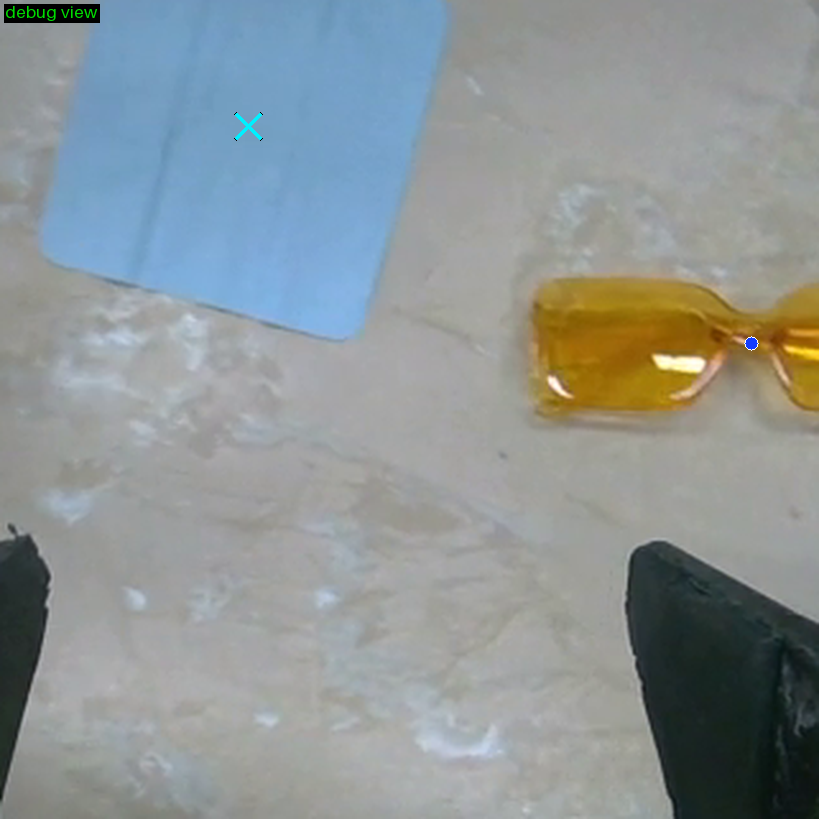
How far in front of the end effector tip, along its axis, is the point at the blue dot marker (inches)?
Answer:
In the gripper's forward direction, the gap from the tips to the point at the blue dot marker measures 6.7 in.
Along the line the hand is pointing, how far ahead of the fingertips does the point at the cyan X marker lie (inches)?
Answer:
Along where the gripper points, the separation between its tips and the point at the cyan X marker is 10.4 in.
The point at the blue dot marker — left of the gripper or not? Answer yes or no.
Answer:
No
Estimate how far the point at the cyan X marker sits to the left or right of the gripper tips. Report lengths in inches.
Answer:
In the left-right direction, the point at the cyan X marker is displaced from the claw by 1.3 in left.
